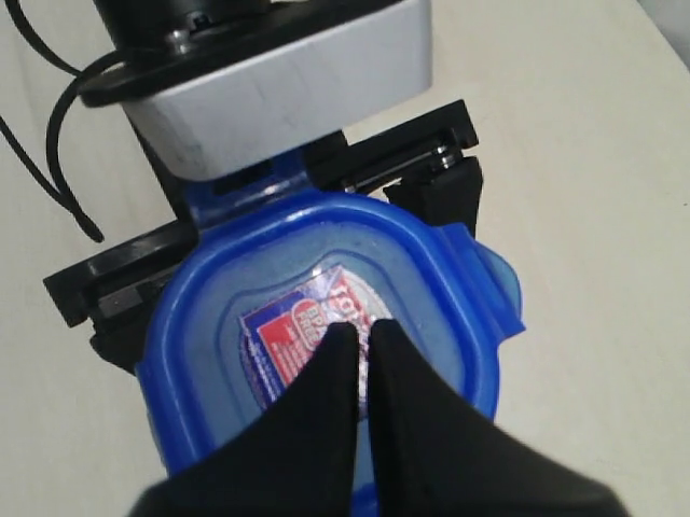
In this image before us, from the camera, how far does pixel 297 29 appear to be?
0.109 m

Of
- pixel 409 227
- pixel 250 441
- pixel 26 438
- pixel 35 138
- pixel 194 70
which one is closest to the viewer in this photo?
pixel 250 441

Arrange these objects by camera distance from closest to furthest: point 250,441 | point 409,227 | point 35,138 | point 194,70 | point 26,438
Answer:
point 250,441
point 194,70
point 409,227
point 26,438
point 35,138

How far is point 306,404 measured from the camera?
0.080 meters

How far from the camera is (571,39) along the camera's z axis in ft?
1.279

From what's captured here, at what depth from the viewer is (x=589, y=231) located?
335mm

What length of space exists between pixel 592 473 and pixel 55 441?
11.26 inches

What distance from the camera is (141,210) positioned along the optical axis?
13.25 inches

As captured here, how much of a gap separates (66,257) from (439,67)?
0.908ft

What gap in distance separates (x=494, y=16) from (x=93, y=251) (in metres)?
0.323

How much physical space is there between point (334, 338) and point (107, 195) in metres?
0.280

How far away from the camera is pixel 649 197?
0.344 meters

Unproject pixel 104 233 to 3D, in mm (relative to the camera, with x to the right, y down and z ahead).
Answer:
(-148, -3, 329)

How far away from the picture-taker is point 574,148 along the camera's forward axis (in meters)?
0.357

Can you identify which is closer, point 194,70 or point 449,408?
point 449,408

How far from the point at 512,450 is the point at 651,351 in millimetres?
290

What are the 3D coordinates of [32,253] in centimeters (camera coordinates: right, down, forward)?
(-18.7, 1.0, 32.3)

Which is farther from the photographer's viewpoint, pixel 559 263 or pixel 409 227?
pixel 559 263

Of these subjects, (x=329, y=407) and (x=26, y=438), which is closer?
(x=329, y=407)

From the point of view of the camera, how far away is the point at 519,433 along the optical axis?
0.292 metres

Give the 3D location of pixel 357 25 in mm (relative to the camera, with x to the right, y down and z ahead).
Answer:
(3, -45, 112)

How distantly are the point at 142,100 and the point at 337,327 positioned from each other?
61 millimetres

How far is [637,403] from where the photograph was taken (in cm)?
29.7
